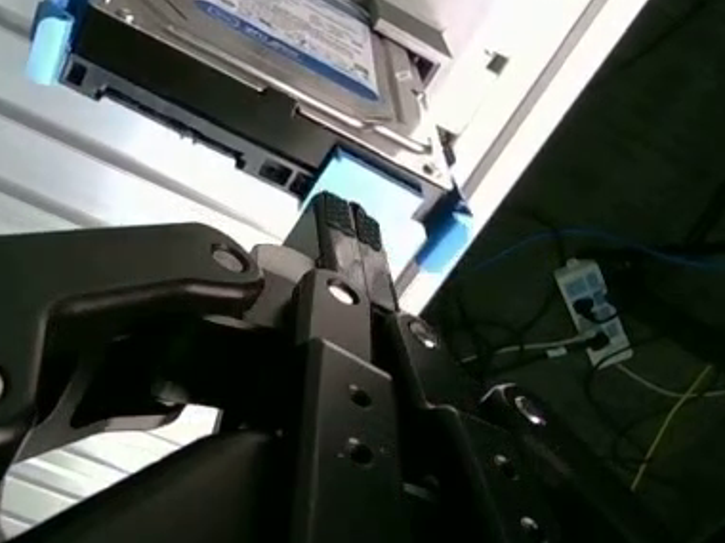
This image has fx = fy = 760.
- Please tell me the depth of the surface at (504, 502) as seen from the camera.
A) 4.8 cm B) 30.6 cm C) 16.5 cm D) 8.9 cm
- D)
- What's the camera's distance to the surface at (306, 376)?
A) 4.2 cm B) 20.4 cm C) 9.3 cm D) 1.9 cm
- C)
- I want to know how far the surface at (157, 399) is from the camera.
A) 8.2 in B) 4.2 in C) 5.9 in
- B)
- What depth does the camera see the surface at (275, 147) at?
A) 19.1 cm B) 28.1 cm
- A)
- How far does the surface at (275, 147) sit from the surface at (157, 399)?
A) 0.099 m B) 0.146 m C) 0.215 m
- A)
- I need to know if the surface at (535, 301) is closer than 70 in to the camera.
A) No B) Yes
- B)
